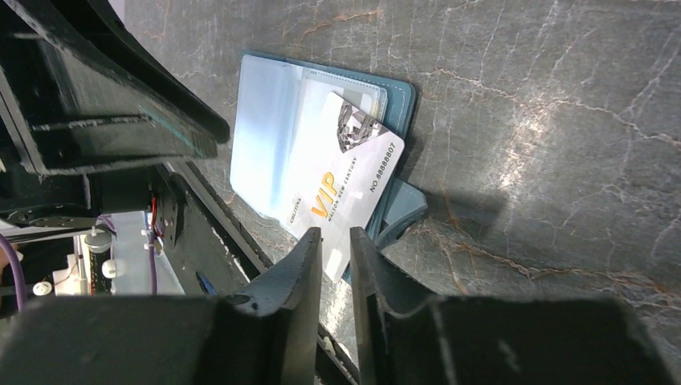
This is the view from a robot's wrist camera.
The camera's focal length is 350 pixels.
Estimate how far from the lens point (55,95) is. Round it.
It's roughly 0.16 metres from the lens.
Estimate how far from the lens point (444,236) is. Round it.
It's roughly 0.14 metres from the lens.
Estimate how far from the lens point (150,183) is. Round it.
It's roughly 0.42 metres from the lens.
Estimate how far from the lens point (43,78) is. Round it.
It's roughly 0.16 metres from the lens.
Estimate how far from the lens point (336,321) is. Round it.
It's roughly 0.20 metres from the lens.
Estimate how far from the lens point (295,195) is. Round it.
It's roughly 0.20 metres from the lens.
